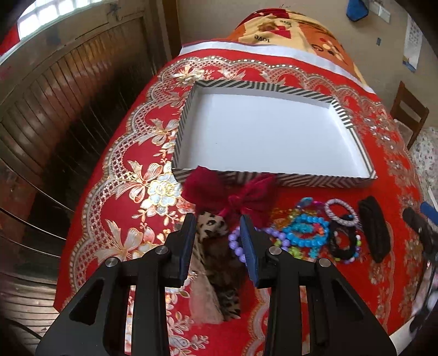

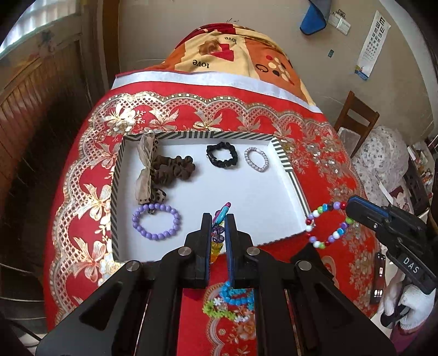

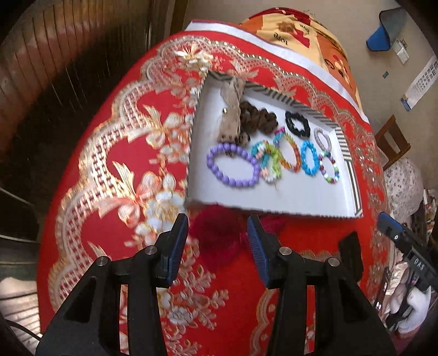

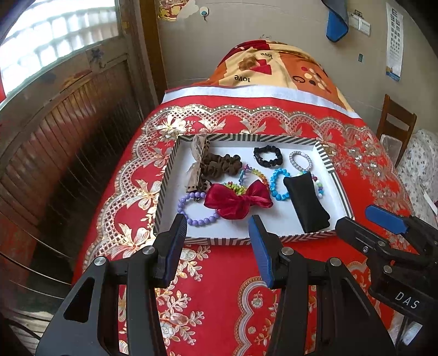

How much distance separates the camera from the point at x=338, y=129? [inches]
16.1 in
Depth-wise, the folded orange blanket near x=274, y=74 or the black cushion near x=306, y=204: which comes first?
the black cushion
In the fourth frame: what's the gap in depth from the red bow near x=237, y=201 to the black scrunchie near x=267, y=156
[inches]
4.3 in
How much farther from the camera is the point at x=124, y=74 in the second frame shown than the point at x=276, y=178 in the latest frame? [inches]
2.0 in
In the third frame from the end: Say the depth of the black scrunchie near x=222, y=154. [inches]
13.6 in
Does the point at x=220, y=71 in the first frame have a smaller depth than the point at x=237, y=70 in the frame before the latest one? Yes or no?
no
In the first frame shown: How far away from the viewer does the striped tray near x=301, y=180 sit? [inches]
7.9 in
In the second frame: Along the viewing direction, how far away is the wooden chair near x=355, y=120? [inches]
30.5 in
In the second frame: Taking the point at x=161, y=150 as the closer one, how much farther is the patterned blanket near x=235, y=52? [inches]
5.3 in
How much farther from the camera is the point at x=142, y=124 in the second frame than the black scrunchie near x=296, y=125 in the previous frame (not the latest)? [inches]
1.9 in
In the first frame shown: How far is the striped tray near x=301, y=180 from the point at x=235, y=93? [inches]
9.3 in
